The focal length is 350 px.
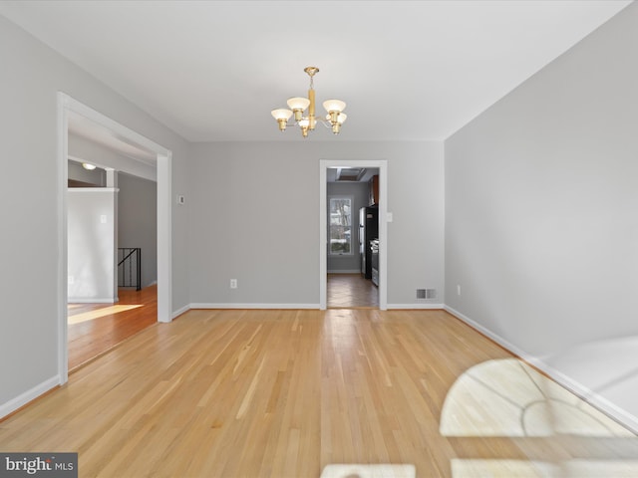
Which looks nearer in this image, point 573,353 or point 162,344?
point 573,353

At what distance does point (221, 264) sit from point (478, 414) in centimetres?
407

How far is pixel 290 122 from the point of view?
4.41 m

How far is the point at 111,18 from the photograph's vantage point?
2.29 meters

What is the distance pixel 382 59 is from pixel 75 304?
20.0 feet

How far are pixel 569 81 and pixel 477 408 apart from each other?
97.8 inches

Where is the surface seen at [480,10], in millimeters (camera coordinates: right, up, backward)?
(1025, 1448, -2209)

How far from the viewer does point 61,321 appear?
272cm

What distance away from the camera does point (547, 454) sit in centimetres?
184

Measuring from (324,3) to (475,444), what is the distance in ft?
8.92

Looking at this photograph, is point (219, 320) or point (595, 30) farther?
point (219, 320)

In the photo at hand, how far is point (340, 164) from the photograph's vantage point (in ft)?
17.4

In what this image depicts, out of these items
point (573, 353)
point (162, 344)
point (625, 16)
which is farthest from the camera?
point (162, 344)

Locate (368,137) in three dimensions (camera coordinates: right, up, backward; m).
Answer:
(0.73, 1.49, -5.14)

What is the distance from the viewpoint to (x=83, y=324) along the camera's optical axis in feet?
14.9

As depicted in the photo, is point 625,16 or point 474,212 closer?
point 625,16

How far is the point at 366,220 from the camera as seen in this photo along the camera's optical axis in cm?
855

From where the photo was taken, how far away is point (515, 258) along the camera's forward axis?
337cm

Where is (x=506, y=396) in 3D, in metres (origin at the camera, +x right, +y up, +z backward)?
(1.34, -1.13, -2.49)

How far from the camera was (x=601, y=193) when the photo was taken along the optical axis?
235 centimetres

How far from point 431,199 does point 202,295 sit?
3.79 metres

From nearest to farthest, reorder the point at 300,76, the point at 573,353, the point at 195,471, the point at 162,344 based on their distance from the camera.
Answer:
the point at 195,471
the point at 573,353
the point at 300,76
the point at 162,344

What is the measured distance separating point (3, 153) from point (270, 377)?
2.40 meters
